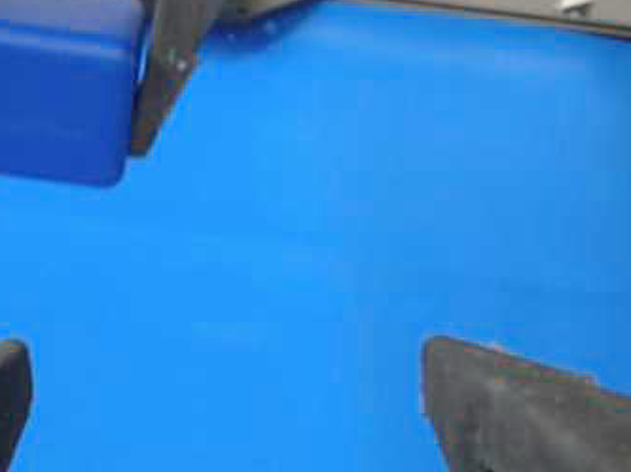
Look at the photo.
Say the depth of the spot at pixel (82,262).

0.549 metres

At what distance from the camera does the spot at pixel (588,457) appear?

0.105 metres

Is the spot at pixel (298,215) or the spot at pixel (417,107) the nearer one?

The spot at pixel (298,215)

